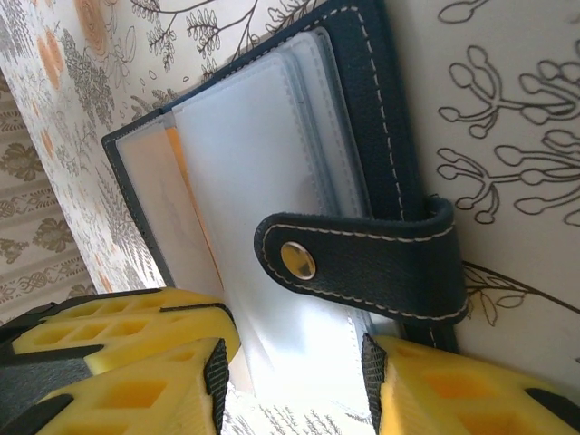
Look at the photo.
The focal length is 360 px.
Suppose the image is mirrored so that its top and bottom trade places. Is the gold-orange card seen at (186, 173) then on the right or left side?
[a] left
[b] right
[a] left
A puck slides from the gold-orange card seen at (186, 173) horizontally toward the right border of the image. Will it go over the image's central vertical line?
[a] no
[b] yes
[b] yes
